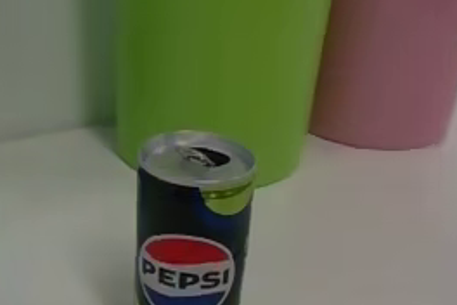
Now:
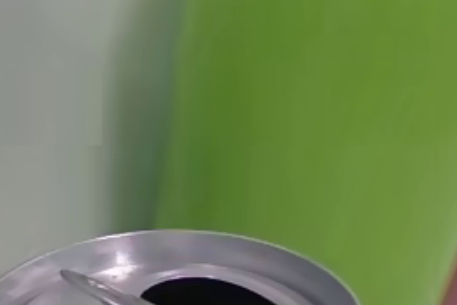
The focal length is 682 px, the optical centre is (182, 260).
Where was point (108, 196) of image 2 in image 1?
[82, 48]
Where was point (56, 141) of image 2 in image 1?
[40, 6]
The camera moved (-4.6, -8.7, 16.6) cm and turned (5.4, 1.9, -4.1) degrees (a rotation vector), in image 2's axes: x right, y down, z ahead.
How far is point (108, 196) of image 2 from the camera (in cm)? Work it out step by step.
In image 1: (82, 48)
Lens distortion: small
With the camera's turn undone = (82, 48) rotated by (-5.4, -1.9, 4.1) degrees = (74, 109)
Parallax in y = 109 - 196 = -87 px
Pixels from centre = 109 - 260 = -151 px
Depth = (focal length * move down - pixels from centre * move ahead) / parallax = (682 * (-8.7) - (-151) * 16.6) / (-87) = (-5933.4 - (-2506.6)) / (-87) = -3426.8 / (-87) = 39.4 cm
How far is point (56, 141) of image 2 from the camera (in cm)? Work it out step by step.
In image 1: (40, 6)
Lens distortion: small
With the camera's turn undone = (40, 6) rotated by (-5.4, -1.9, 4.1) degrees = (37, 65)
Parallax in y = 65 - 141 = -76 px
Pixels from centre = 65 - 260 = -195 px
Depth = (focal length * move down - pixels from centre * move ahead) / parallax = (682 * (-8.7) - (-195) * 16.6) / (-76) = (-5933.4 - (-3237)) / (-76) = -2696.4 / (-76) = 35.5 cm
